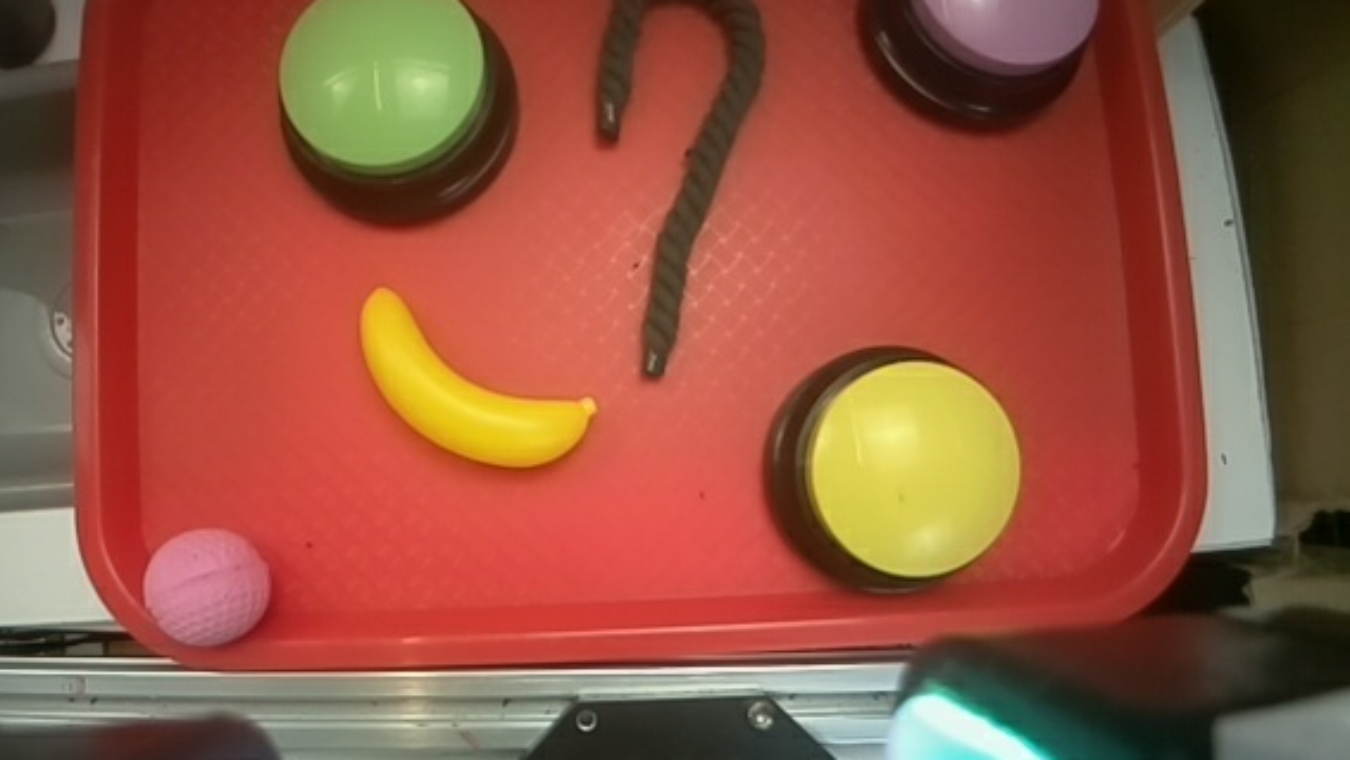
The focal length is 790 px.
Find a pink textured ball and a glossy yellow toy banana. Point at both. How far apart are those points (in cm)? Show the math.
Pink textured ball: pixel (208, 587), depth ≈ 26.6 cm
Glossy yellow toy banana: pixel (470, 389), depth ≈ 28.7 cm
Difference across the image ≈ 11.2 cm
Depth difference = 28.7 - 26.6 = 2.1 cm
Total distance = sqrt(difference across the image^2 + depth difference^2) = sqrt(11.2^2 + 2.1^2) = 11.4 cm
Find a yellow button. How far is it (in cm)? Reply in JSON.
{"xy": [908, 470], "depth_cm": 26.1}
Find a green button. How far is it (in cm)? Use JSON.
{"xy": [384, 75], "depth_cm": 26.6}
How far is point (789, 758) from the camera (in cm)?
28.7
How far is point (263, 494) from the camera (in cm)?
29.4
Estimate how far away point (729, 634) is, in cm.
28.7
